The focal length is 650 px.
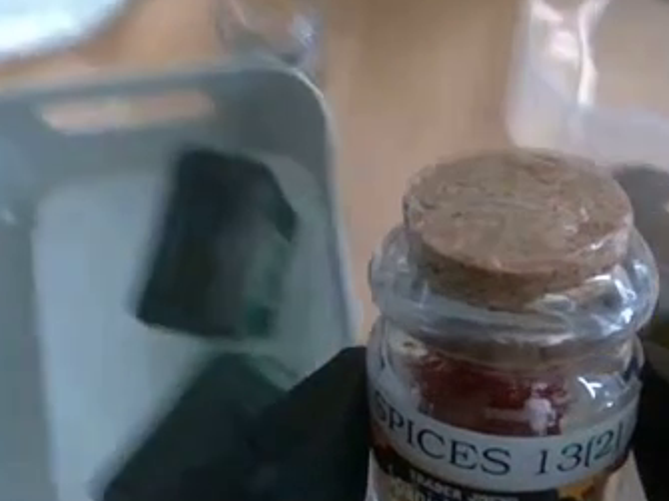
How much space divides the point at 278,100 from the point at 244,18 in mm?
32

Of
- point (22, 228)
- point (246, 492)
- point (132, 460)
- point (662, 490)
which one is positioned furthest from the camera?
point (22, 228)

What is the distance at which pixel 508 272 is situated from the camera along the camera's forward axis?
7.6 centimetres

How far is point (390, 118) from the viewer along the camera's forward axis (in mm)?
302

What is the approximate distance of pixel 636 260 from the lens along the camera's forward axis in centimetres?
8.1

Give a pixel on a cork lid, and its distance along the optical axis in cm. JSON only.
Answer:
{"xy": [516, 228], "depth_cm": 8.1}

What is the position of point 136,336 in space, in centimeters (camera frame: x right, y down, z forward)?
(-8.2, 3.6, 28.8)

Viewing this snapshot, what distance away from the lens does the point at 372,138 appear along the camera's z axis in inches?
11.83

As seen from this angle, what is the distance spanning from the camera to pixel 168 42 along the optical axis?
312mm

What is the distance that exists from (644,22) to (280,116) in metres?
0.19

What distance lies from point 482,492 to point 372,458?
0.067 feet

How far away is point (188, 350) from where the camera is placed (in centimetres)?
28.7

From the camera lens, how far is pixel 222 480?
0.07m

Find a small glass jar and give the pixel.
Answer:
[506, 436]

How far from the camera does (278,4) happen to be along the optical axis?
0.25m

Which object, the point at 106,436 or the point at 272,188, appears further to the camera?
the point at 106,436

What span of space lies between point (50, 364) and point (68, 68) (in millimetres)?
131

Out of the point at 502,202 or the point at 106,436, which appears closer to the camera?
the point at 502,202

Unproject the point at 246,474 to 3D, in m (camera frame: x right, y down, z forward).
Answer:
(-0.008, 0.022, 0.066)
